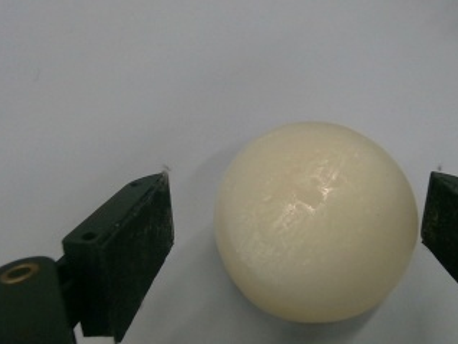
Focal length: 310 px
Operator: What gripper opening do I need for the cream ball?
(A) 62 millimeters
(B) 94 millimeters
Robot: (A) 62 millimeters
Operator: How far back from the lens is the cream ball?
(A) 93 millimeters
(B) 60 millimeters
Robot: (A) 93 millimeters
